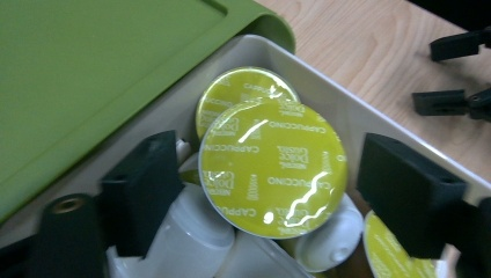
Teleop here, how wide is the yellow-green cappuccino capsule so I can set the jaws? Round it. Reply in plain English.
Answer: About 0.05 metres, judging by the image.
